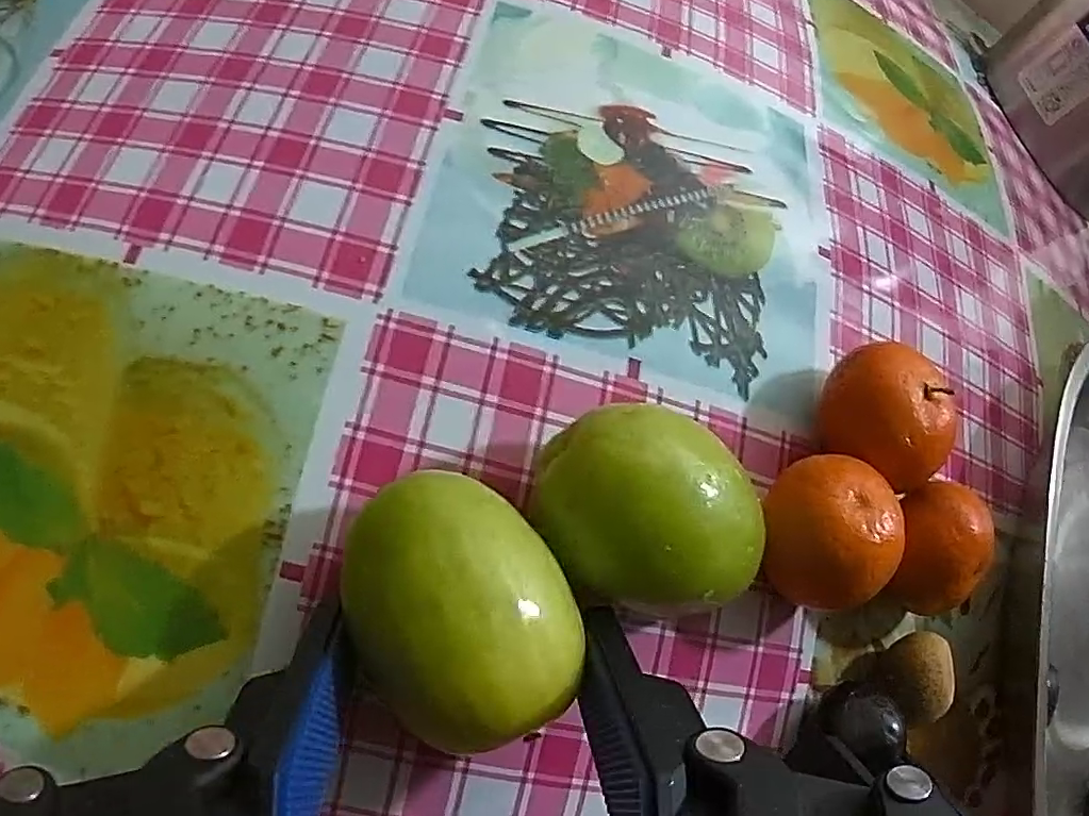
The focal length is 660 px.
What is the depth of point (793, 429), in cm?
15.9
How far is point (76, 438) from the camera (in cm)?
12.9
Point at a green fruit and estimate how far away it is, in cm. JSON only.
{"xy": [459, 609], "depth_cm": 9.8}
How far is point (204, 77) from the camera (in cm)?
15.3
